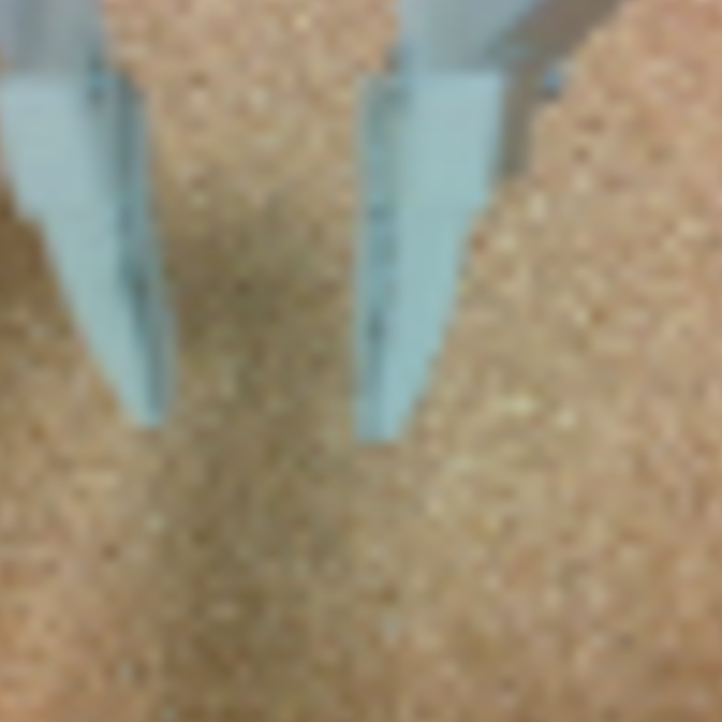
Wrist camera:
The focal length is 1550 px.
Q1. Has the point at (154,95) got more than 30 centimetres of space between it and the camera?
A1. Yes

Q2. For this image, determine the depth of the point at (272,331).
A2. 35.9 centimetres from the camera.

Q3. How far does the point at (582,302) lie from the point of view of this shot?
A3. Depth: 35.5 centimetres.

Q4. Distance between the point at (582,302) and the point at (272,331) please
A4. Around 7.1 centimetres, point to point.

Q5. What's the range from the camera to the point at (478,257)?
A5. The camera is 36.5 centimetres from the point at (478,257).

